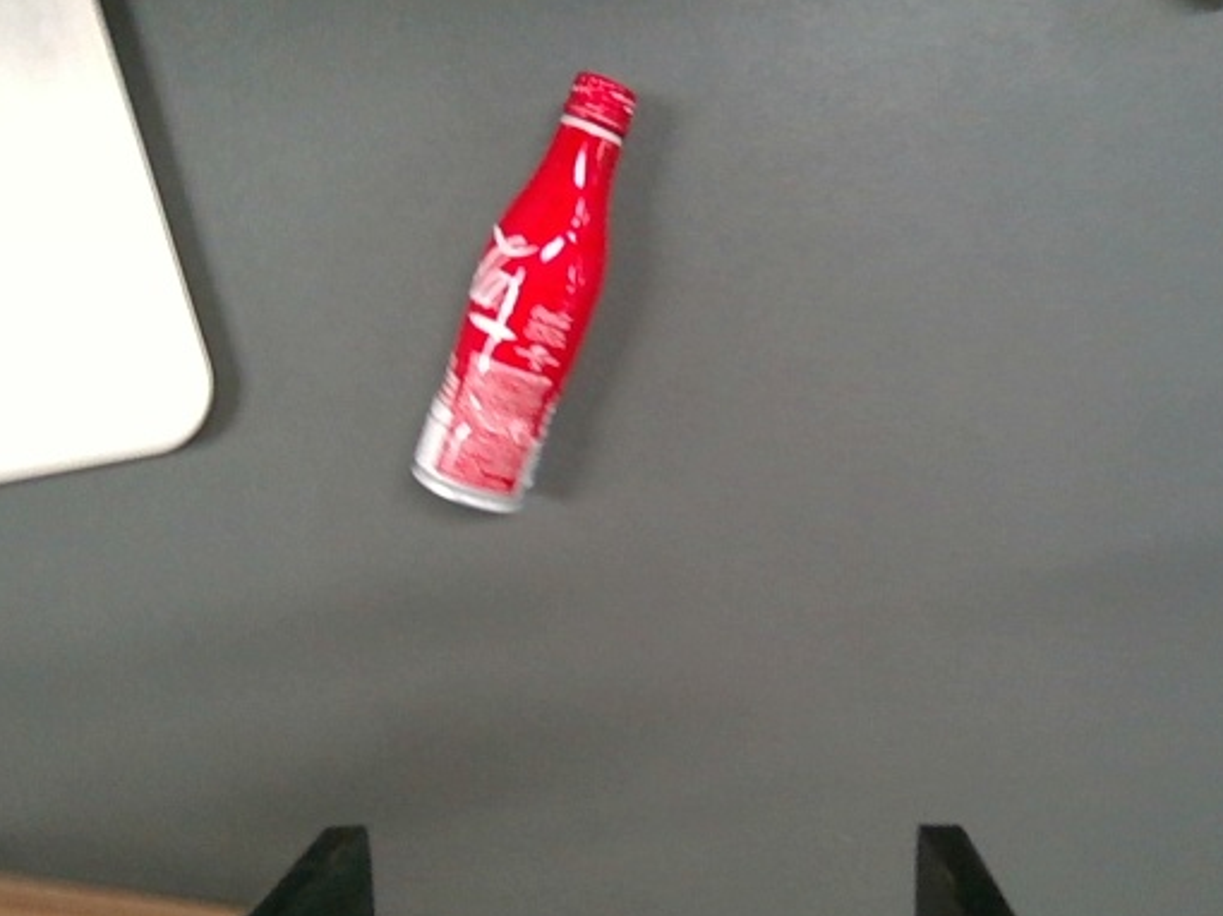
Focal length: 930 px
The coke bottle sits 378 millimeters from the camera.
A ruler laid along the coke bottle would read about 188 millimeters.
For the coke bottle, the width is 49 millimeters.
